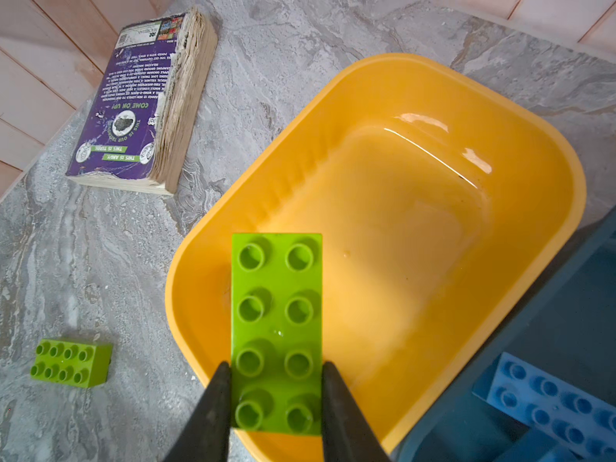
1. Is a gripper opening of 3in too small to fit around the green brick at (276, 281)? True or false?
False
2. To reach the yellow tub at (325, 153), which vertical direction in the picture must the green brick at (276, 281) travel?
up
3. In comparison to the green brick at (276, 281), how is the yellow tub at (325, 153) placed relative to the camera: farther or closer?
farther
